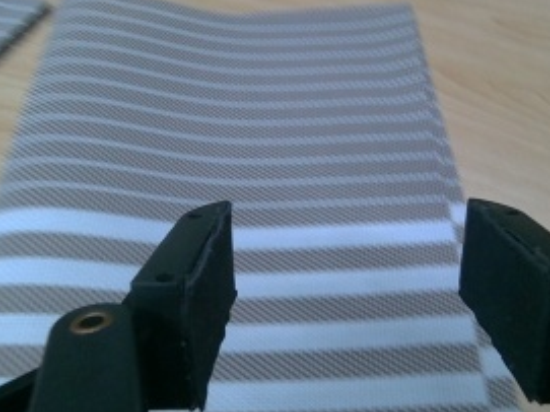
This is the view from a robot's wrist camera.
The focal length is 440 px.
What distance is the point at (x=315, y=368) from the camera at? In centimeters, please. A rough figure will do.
About 18 cm.

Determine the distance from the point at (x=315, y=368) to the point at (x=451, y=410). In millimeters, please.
About 54 mm.

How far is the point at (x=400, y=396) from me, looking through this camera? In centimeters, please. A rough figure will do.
About 17 cm.

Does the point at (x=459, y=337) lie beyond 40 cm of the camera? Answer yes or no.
No.

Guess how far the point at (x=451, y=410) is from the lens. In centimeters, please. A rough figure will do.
About 16 cm.

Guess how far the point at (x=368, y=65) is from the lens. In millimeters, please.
About 254 mm.

